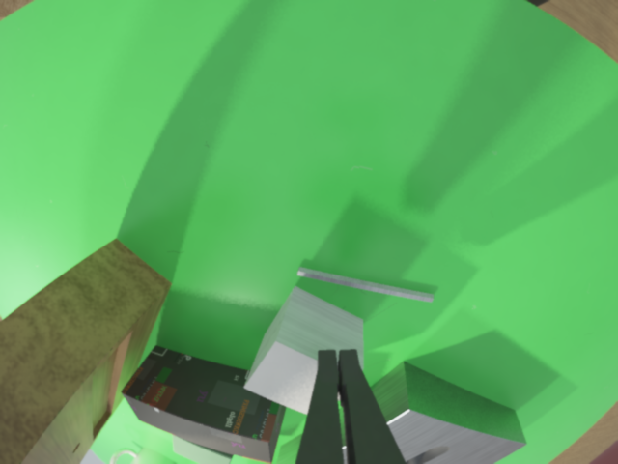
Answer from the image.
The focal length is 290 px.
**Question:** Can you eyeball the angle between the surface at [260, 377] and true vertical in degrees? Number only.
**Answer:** 90

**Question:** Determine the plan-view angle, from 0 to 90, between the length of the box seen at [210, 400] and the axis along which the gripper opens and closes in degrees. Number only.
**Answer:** 3

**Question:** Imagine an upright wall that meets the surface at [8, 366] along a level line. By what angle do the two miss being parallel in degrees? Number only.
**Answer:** 0

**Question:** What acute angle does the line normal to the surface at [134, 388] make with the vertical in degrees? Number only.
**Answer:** 90

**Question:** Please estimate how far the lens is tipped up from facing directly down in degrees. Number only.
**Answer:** 24

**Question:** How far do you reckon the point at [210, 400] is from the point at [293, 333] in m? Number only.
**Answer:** 0.096

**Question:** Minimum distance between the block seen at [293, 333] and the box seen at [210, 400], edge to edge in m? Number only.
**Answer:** 0.031

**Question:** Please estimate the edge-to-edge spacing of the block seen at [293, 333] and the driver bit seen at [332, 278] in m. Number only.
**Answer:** 0.009

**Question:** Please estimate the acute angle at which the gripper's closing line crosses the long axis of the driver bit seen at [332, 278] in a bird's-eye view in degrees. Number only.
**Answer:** 10

